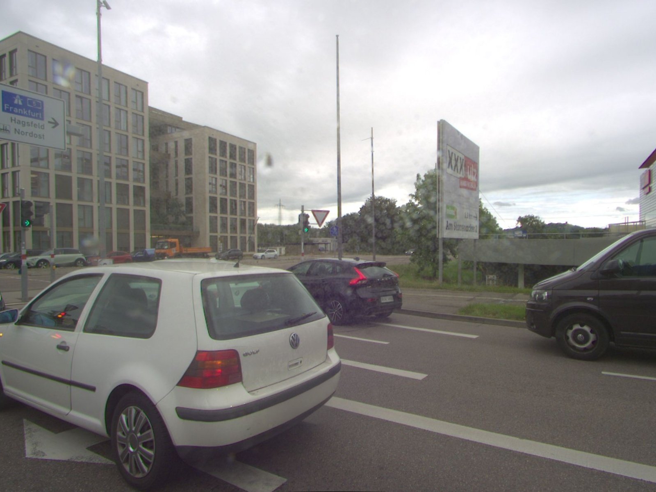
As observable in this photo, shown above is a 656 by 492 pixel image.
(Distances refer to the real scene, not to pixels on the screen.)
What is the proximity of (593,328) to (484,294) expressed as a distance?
6.93 metres

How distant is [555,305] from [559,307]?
0.06 m

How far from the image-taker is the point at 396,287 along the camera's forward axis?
359 inches

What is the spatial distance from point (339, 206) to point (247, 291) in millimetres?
16540

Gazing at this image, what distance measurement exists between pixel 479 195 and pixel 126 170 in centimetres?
6330

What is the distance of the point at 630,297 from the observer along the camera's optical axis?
5.54 m

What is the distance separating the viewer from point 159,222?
226 ft

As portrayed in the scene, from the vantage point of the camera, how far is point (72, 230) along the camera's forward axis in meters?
54.2

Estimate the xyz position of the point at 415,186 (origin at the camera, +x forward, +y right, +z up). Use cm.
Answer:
(3258, 709, 462)

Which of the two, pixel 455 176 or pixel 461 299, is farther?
pixel 455 176

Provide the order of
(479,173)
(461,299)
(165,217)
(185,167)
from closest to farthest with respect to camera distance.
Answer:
1. (461,299)
2. (479,173)
3. (165,217)
4. (185,167)

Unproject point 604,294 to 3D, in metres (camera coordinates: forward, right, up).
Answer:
(5.71, 3.98, -0.67)

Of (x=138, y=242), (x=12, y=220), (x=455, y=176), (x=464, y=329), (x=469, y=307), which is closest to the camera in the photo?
(x=464, y=329)

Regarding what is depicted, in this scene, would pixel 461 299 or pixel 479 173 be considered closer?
pixel 461 299

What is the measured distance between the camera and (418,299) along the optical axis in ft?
40.0

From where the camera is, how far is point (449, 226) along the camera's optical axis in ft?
51.1

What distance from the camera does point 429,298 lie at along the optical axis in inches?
484

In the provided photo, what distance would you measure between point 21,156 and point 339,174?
49.7m

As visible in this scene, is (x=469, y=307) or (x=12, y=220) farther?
(x=12, y=220)

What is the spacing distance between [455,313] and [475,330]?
4.91ft

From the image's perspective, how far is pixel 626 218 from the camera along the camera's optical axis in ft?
187

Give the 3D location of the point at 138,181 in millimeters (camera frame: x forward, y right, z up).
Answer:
(62646, -29132, 9570)

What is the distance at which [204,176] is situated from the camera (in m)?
74.7
